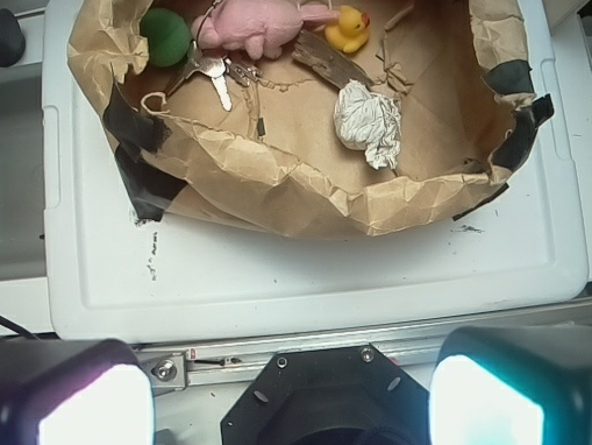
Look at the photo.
Query: Less than 70 centimetres from the camera: is that where the spot at pixel (565, 162) is? Write 1 for yes and 0 for no.
Result: 1
Query: Give the pixel coordinates of the wad.
Result: (368, 121)
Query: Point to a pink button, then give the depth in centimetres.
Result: This image doesn't seem to have a pink button in it.
